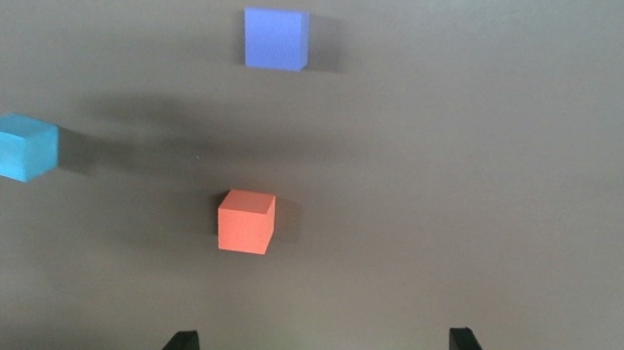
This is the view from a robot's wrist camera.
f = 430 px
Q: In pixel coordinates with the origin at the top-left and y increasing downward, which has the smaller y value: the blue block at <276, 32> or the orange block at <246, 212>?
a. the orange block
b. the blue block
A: b
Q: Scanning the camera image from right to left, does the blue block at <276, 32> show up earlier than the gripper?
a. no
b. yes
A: a
